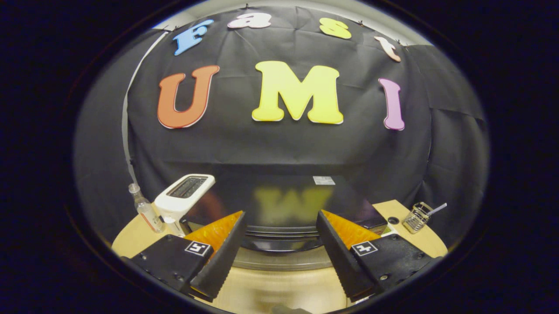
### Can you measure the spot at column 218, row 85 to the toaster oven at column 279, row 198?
519 millimeters or so.

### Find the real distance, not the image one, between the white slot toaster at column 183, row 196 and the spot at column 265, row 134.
Looks like 362 millimeters.

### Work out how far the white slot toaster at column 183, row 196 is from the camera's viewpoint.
The depth is 273 millimeters.

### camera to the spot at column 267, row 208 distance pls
Estimated at 220 millimeters.

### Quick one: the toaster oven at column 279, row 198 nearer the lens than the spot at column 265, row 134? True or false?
True

